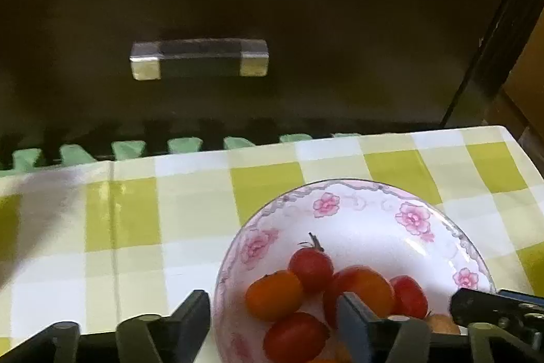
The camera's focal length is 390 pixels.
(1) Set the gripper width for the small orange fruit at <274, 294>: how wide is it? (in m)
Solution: 0.034 meters
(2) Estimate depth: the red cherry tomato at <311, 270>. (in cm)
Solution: 22.8 centimeters
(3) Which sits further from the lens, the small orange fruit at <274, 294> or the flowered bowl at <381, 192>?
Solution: the flowered bowl
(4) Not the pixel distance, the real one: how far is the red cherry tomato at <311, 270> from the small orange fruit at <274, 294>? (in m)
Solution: 0.030 meters
